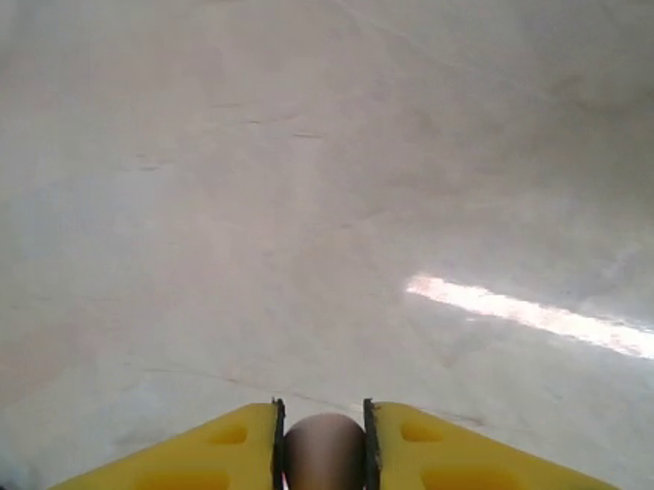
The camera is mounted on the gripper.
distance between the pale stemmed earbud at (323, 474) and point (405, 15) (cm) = 8.6
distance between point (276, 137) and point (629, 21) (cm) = 8.5
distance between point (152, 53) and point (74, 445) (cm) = 27.8
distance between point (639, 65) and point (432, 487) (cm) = 7.4
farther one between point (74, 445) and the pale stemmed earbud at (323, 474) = point (74, 445)
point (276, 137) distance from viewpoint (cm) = 15.2
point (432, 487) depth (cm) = 7.0
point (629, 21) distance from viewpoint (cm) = 9.3
